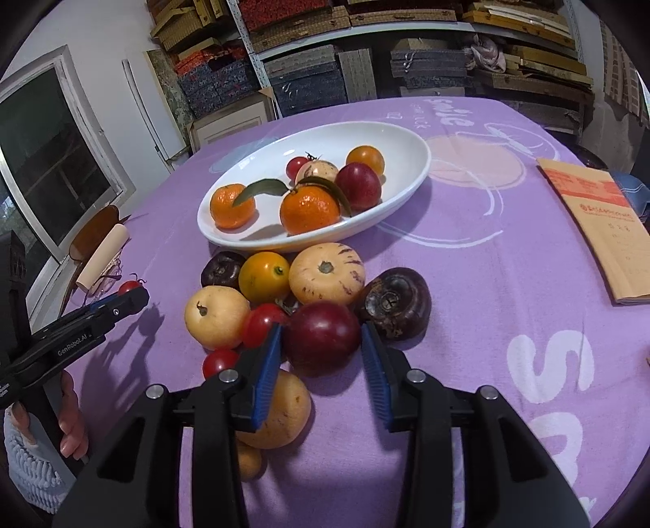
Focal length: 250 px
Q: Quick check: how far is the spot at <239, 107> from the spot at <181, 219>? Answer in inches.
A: 47.5 inches.
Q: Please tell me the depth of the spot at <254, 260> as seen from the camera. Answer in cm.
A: 16.2 centimetres.
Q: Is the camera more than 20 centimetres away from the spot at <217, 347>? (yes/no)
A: No.
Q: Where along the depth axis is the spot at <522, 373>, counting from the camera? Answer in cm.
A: 9.6 centimetres.
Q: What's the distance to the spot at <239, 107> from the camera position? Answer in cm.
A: 116.7 centimetres.
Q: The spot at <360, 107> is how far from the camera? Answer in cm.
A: 51.7 centimetres.
